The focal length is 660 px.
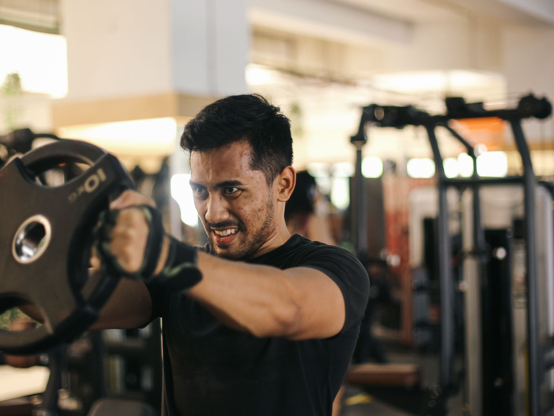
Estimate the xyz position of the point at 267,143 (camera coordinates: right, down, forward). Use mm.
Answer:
(-17, -112, 1133)

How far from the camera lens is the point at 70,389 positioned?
4.21 meters

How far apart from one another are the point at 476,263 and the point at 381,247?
334cm

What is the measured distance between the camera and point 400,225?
7549 millimetres

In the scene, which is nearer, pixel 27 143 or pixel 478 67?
pixel 27 143

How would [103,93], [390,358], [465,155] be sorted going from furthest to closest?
[465,155]
[390,358]
[103,93]

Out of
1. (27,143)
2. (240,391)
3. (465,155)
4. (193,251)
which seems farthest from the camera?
(465,155)

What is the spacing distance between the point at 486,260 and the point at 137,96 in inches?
86.6

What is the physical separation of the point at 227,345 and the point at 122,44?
309 centimetres

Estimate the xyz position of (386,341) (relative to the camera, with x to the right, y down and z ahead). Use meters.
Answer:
(1.10, 1.35, 6.71)

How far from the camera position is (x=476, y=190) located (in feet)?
12.3

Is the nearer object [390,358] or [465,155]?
[390,358]

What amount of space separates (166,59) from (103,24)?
0.59m

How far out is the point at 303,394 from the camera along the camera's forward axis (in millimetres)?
1081

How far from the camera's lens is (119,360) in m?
4.31

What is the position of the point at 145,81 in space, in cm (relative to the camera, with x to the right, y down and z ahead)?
(-74, -71, 369)

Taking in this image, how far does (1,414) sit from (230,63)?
2288 mm

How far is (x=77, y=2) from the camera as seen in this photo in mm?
3999

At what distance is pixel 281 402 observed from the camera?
1.07 m

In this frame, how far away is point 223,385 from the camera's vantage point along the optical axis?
1.07 m

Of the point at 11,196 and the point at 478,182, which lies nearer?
the point at 11,196

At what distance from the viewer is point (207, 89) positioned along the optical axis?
12.5 ft

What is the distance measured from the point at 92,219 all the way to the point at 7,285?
15 centimetres
